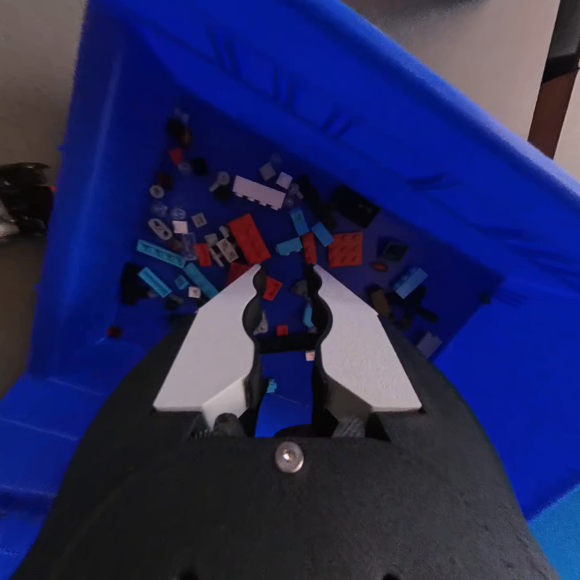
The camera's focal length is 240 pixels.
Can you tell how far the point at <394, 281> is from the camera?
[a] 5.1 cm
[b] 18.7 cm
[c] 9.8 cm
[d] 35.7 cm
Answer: [b]
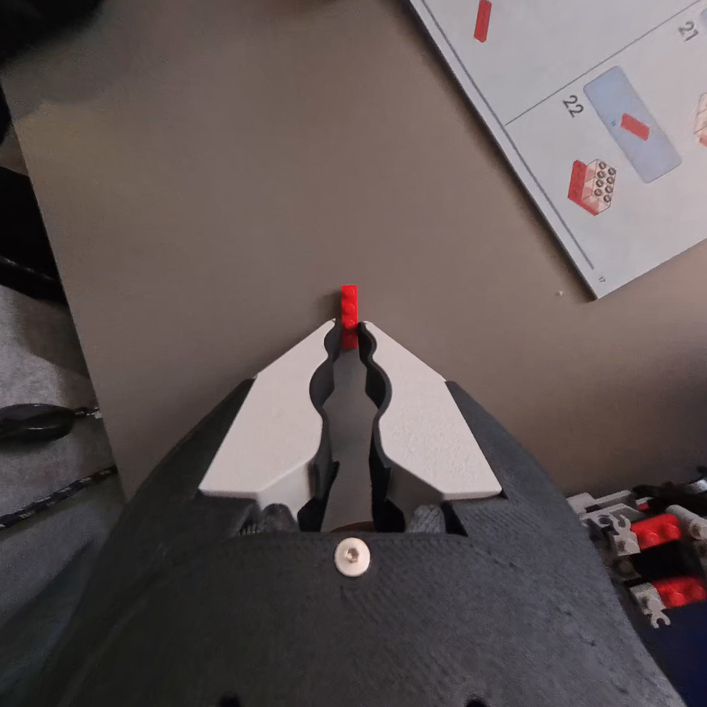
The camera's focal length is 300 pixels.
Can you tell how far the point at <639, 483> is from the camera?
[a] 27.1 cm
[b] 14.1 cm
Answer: [b]
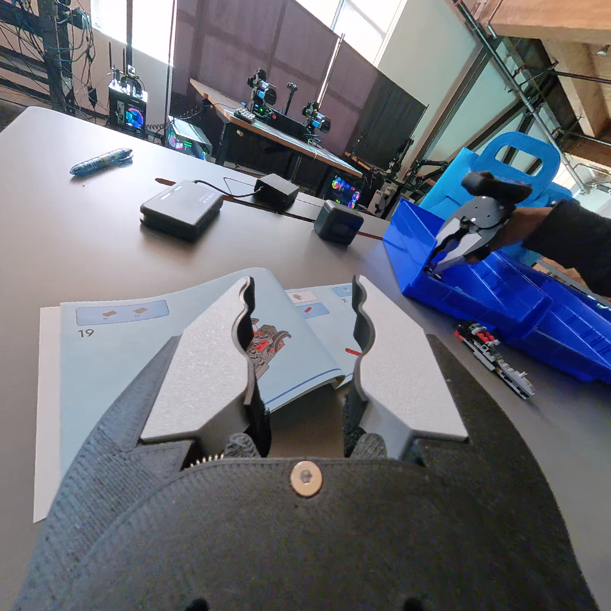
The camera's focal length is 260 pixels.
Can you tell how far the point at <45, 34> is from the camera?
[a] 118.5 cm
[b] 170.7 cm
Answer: [b]
